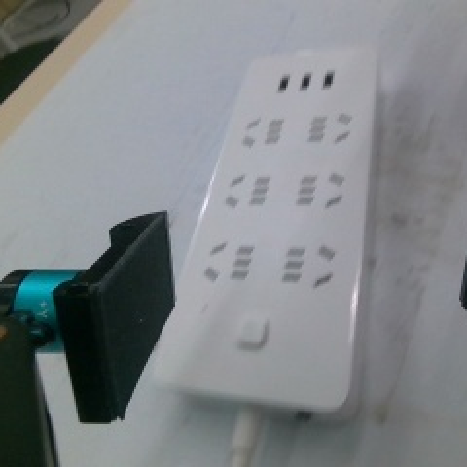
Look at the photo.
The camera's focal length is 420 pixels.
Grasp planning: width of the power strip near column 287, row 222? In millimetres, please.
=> Approximately 86 millimetres.
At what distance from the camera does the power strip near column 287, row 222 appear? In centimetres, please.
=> 20.7 centimetres.
